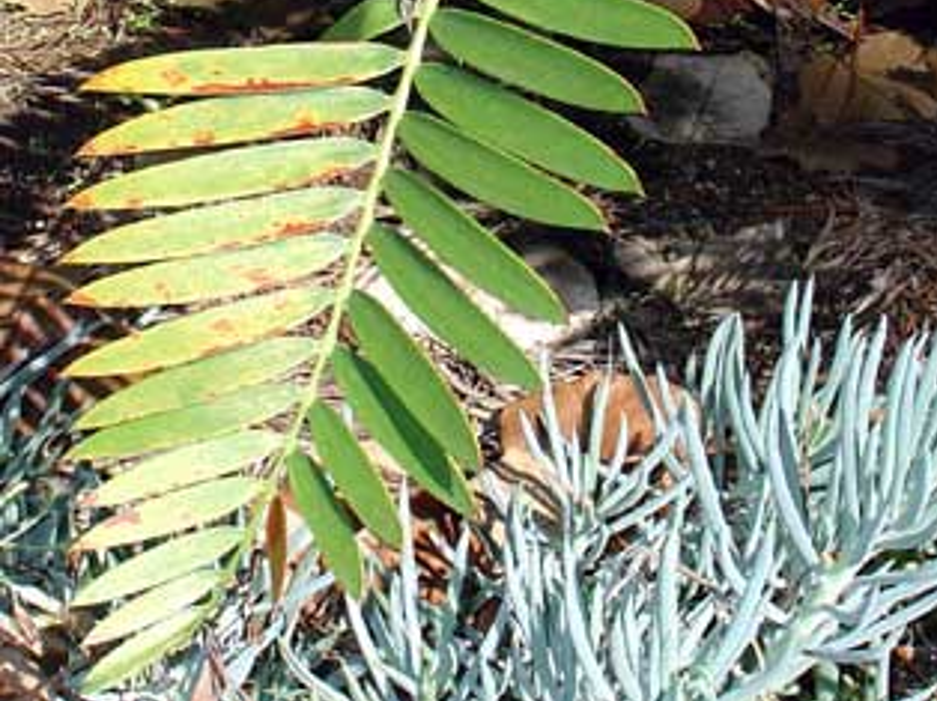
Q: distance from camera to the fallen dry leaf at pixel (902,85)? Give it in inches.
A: 84.8 inches
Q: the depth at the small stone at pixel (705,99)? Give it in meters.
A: 2.134 meters
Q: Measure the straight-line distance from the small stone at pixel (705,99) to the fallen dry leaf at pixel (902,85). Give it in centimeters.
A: 12.4 centimeters
